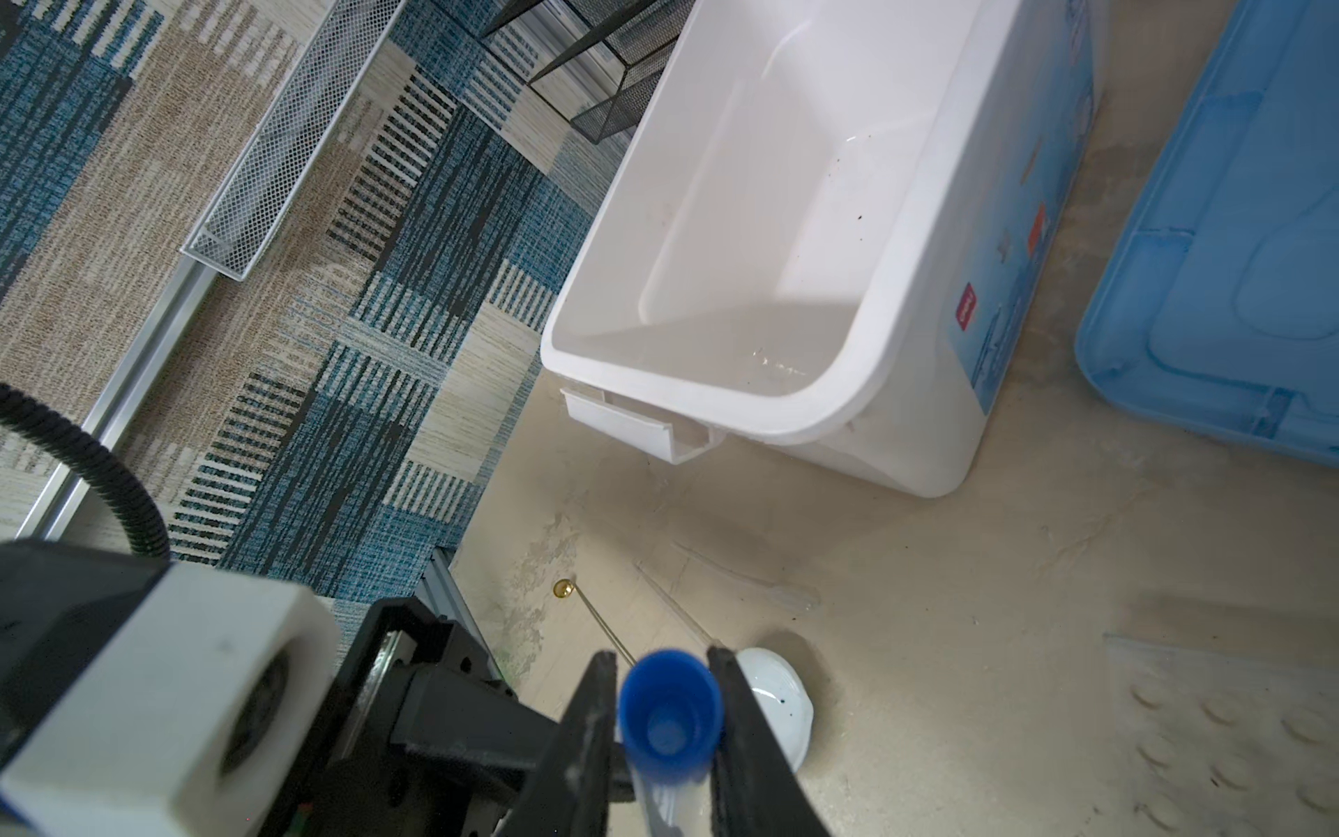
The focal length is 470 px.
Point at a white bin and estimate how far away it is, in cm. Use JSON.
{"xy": [797, 294], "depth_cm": 40.0}
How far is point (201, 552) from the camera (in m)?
0.590
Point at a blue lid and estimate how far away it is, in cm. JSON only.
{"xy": [671, 710], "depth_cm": 7.5}
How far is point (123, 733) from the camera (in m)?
0.062
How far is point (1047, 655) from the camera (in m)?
0.215
